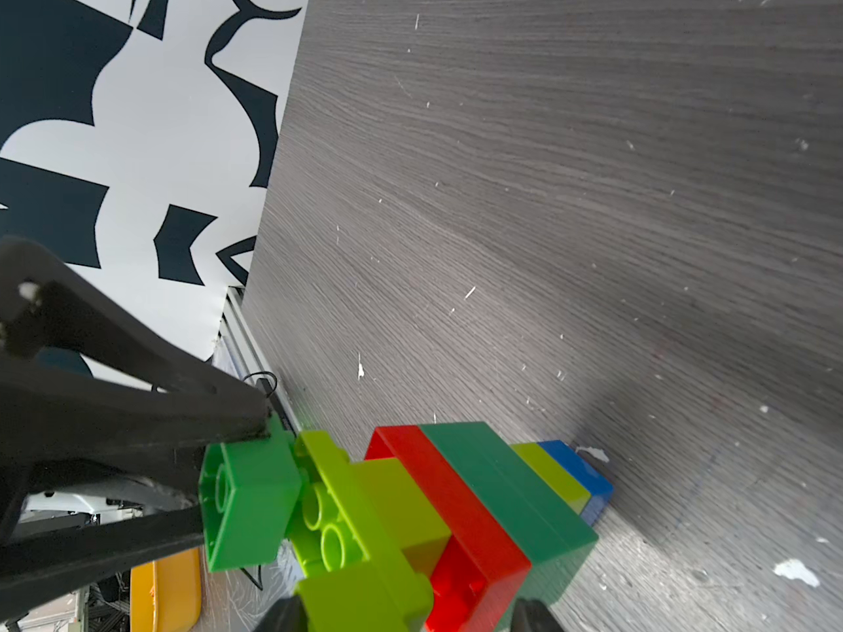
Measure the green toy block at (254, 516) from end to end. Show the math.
True span ≈ 3.3 cm
Endpoints: (245, 440), (260, 563)
Span in pixels = √((260 - 245)² + (563 - 440)²) = 124 px
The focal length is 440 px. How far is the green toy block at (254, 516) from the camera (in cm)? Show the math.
Depth = focal length × true span / span in pixels = 440 × 3.3 / 124 = 11.7 cm
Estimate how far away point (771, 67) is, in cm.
15.5
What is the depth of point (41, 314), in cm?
11.1
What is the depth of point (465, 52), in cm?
28.3
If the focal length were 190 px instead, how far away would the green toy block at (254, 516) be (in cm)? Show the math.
Depth = focal length × true span / span in pixels = 190 × 3.3 / 124 = 5.1 cm
